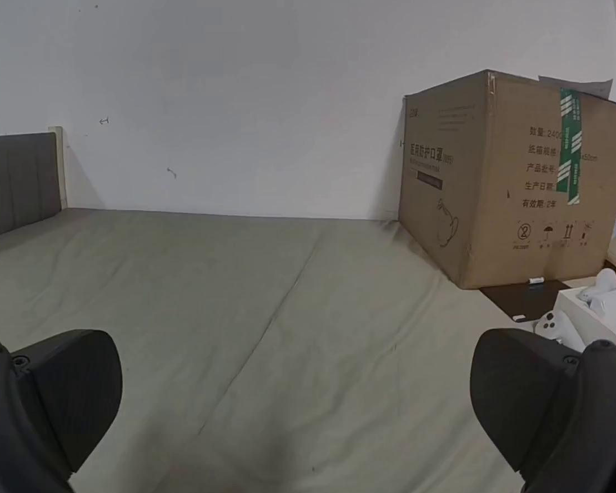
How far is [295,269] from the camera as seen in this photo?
0.778 meters

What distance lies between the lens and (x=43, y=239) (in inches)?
31.76

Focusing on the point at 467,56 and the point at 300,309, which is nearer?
the point at 300,309

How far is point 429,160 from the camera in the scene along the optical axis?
90.0 centimetres

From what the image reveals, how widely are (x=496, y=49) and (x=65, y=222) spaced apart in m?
1.921

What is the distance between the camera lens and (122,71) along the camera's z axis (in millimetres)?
1027

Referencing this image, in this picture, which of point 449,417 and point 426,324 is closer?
point 449,417

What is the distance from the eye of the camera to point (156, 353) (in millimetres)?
444

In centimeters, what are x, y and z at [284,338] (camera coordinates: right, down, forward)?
(-3.8, 15.5, 52.0)

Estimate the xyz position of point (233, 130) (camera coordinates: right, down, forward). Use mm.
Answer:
(-291, -440, 1135)

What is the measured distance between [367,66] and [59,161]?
1.417 metres

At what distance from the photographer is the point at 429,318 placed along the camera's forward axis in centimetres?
58.3

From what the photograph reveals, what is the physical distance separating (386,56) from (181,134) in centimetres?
87.6

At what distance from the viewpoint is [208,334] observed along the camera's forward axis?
0.510 metres

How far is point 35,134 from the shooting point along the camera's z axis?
0.921 meters

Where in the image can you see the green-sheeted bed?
[221,307]

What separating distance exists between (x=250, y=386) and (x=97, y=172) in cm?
125.3

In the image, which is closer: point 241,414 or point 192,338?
point 241,414

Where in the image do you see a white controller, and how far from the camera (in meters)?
(555,329), 0.456 meters
